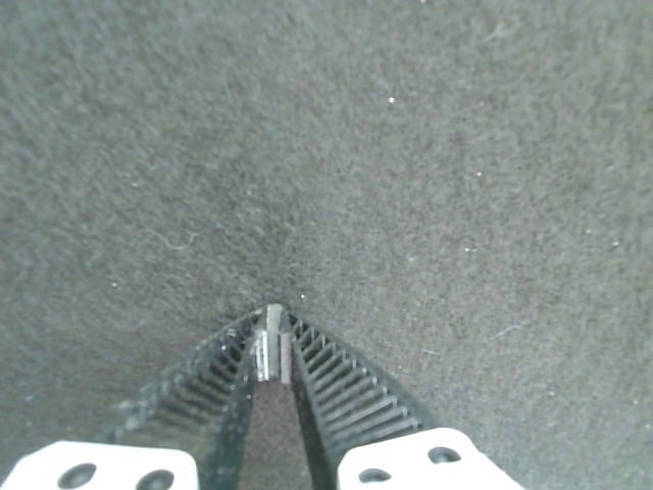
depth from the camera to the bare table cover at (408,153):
0.134 m
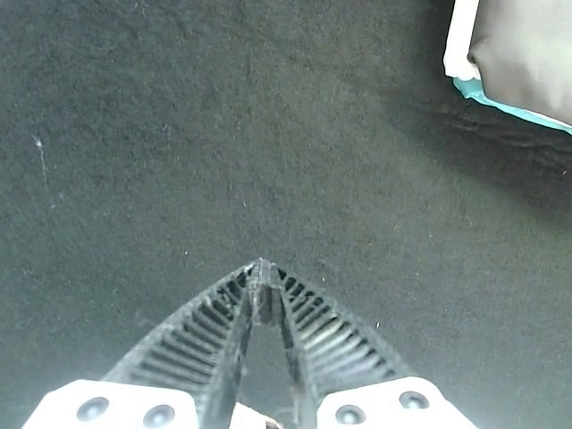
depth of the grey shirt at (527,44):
0.208 m
